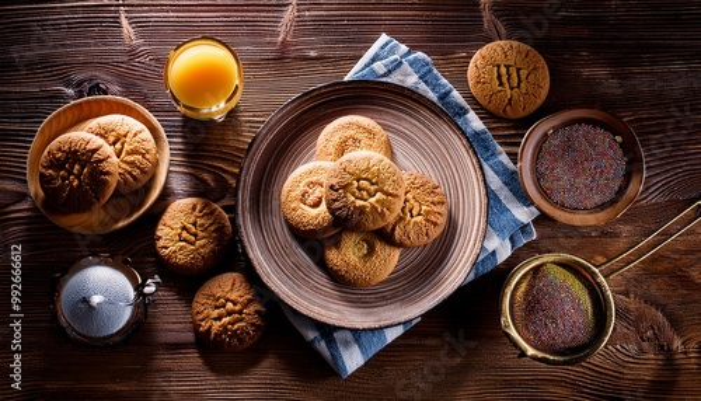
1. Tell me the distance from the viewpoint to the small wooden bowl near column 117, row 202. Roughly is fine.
About 91 cm
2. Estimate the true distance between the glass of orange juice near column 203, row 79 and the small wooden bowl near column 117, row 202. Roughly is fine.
About 14 cm
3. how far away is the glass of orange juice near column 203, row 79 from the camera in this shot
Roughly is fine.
About 93 cm
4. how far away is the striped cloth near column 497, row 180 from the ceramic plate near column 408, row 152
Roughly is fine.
About 9 cm
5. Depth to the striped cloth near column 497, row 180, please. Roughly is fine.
About 94 cm
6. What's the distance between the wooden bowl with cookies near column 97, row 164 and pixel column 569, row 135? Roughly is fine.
About 44 cm
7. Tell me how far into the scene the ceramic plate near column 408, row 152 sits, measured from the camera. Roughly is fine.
About 92 cm
